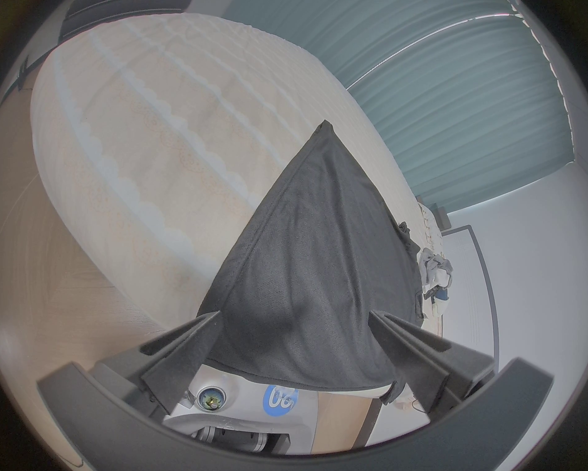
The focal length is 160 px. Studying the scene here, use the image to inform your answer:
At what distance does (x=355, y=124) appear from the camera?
1.801ft

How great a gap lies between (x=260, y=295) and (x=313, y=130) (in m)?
0.300

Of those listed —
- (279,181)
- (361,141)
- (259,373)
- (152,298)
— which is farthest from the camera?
(361,141)

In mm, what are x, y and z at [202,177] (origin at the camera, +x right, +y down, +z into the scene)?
(-79, -50, 125)

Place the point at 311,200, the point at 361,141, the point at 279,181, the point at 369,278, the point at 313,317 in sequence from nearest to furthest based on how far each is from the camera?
1. the point at 313,317
2. the point at 279,181
3. the point at 311,200
4. the point at 369,278
5. the point at 361,141

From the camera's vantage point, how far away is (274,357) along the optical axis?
12.4cm

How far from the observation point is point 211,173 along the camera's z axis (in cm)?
13.1

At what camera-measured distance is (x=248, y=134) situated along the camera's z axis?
0.170 m

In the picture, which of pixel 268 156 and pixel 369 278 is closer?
pixel 268 156

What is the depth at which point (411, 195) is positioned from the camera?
109.0 cm

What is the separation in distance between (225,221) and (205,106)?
14.2cm

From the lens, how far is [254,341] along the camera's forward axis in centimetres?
11.7

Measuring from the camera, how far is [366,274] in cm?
23.8

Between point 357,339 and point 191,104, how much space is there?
0.357 meters

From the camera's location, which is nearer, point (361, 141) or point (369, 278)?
point (369, 278)

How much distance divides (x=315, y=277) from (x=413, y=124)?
1720 millimetres

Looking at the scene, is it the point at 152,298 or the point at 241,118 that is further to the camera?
the point at 241,118

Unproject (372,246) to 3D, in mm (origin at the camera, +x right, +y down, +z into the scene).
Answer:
(143, 20, 277)

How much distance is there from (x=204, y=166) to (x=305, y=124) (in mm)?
223

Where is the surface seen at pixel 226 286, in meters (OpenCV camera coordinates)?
(-0.051, 0.039, 0.114)

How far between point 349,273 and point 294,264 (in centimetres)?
9.2

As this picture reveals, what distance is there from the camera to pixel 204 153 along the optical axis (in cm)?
12.9

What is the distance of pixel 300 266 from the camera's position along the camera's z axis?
16.0 centimetres
